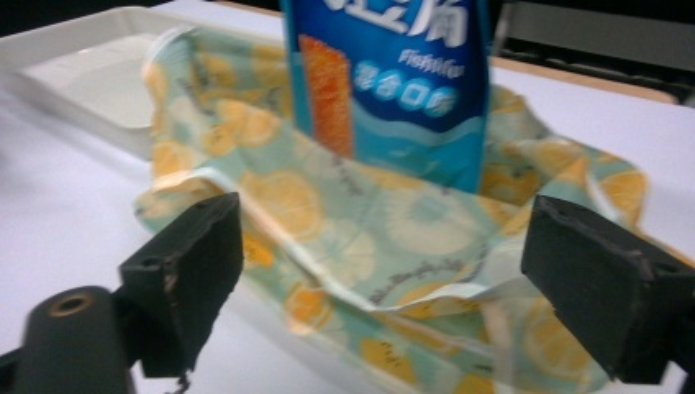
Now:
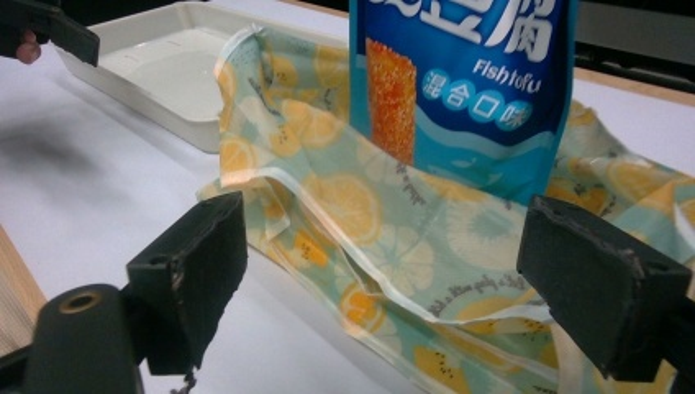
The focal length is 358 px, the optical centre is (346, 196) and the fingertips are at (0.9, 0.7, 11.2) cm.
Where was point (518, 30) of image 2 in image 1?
[435, 18]
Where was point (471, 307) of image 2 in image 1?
[409, 293]
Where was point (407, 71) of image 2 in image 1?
[339, 64]
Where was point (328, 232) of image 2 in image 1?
[267, 231]
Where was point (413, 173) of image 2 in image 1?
[349, 165]
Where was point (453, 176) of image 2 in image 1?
[392, 166]
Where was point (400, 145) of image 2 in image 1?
[340, 139]
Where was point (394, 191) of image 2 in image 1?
[332, 184]
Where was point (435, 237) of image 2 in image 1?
[374, 227]
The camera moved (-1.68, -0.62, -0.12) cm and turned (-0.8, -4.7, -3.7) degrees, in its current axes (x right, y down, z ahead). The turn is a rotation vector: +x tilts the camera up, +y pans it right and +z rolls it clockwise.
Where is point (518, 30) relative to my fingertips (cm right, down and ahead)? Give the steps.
Match in image 1: (435, 18)
Lens distortion: small
Corrected for the turn = (435, 18) rotated by (0.8, 4.7, 3.7) degrees = (480, 14)
Disparity in x = 480 − 518 = -38 px
Pixels from centre = 480 − 346 = 134 px
Depth = (focal length × move right − pixels from centre × move ahead) / disparity = (358 × (-1.68) − 134 × (-0.12)) / (-38) = (-601.44 − (-16.08)) / (-38) = -585.36 / (-38) = 15.4 cm
Right of the camera = (x − centre x) × depth / focal length = (518 − 346) × 15.4 / 358 = 7.4 cm
Down from the camera = (y − centre y) × depth / focal length = (30 − 196) × 15.4 / 358 = -7.1 cm
From the fingertips = (right, down, depth) − fingertips = (7.4, -7.1, 15.4) − (0.9, 0.7, 11.2) = (6.5, -7.8, 4.2) cm
Would the fingertips close on that exact spot? no
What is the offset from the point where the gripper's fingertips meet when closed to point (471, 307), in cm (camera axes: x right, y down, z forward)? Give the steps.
Match in image 1: (409, 293)
Lens distortion: small
Corrected for the turn = (409, 293) rotated by (0.8, 4.7, 3.7) degrees = (433, 294)
Disparity in x = 433 − 471 = -38 px
Pixels from centre = 433 − 346 = 87 px
Depth = (focal length × move right − pixels from centre × move ahead) / disparity = (358 × (-1.68) − 87 × (-0.12)) / (-38) = (-601.44 − (-10.44)) / (-38) = -591 / (-38) = 15.6 cm
Right of the camera = (x − centre x) × depth / focal length = (471 − 346) × 15.6 / 358 = 5.4 cm
Down from the camera = (y − centre y) × depth / focal length = (307 − 196) × 15.6 / 358 = 4.8 cm
From the fingertips = (right, down, depth) − fingertips = (5.4, 4.8, 15.6) − (0.9, 0.7, 11.2) = (4.5, 4.1, 4.4) cm
Would the fingertips close on that exact spot? no
